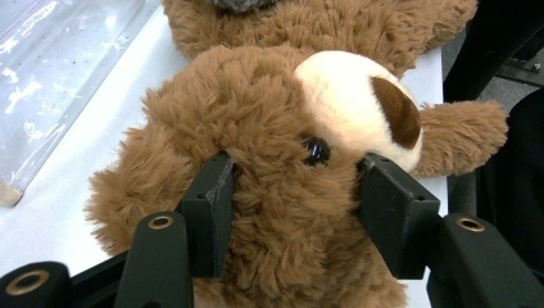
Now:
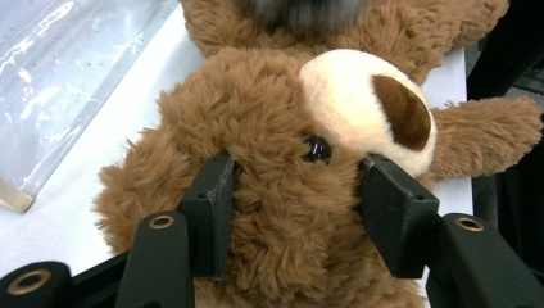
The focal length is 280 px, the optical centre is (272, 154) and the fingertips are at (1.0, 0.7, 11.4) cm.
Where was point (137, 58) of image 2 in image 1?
[122, 55]
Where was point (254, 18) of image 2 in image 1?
[235, 16]
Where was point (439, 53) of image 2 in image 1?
[414, 55]
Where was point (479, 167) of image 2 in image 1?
[449, 166]
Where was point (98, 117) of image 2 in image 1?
[83, 115]
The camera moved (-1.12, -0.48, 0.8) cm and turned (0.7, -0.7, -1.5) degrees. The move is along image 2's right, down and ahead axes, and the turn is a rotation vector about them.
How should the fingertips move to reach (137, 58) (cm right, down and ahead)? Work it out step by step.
Same point in image 1: (122, 55)
Lens distortion: small
Corrected for the turn = (122, 55) rotated by (-0.7, 0.7, 1.5) degrees = (130, 56)
Parallax in x = 130 − 137 = -7 px, too small to triangulate
Depth ≈ 23.5 cm
Right of the camera = (x − centre x) × depth ÷ focal length = (137 − 272) × 23.5 ÷ 280 = -11.3 cm
Down from the camera = (y − centre y) × depth ÷ focal length = (58 − 154) × 23.5 ÷ 280 = -8.1 cm
From the fingertips = (right, down, depth) − fingertips = (-11.3, -8.1, 23.5) − (1.0, 0.7, 11.4) = (-12.3, -8.8, 12.1) cm
If I closed now, would that point be between the fingertips? no
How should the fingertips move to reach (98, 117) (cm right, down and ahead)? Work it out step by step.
Same point in image 1: (83, 115)
Lens distortion: small
Corrected for the turn = (83, 115) rotated by (-0.7, 0.7, 1.5) degrees = (89, 114)
Parallax in x = 89 − 98 = -9 px, too small to triangulate
Depth ≈ 20.9 cm
Right of the camera = (x − centre x) × depth ÷ focal length = (98 − 272) × 20.9 ÷ 280 = -13.0 cm
Down from the camera = (y − centre y) × depth ÷ focal length = (117 − 154) × 20.9 ÷ 280 = -2.8 cm
From the fingertips = (right, down, depth) − fingertips = (-13.0, -2.8, 20.9) − (1.0, 0.7, 11.4) = (-14.0, -3.5, 9.5) cm
If I closed now, would that point be between the fingertips? no
